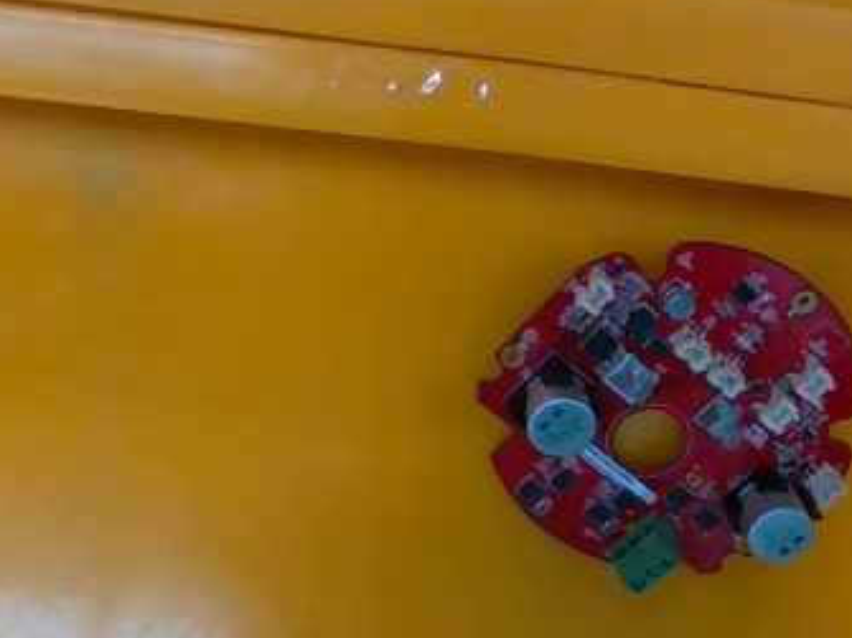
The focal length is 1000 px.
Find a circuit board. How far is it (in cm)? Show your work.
Pixel: (748, 364)
Opposite edges: (509, 489), (842, 319)
Span in pixels = sqrt((842 - 509)**2 + (489 - 319)**2) = 374 px
Real span ~ 9.1 cm
Depth = focal length * real span / span in pixels = 1000 * 9.1 / 374 = 24.3 cm
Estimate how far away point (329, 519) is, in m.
0.268
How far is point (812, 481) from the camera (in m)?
0.251
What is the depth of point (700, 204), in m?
0.241
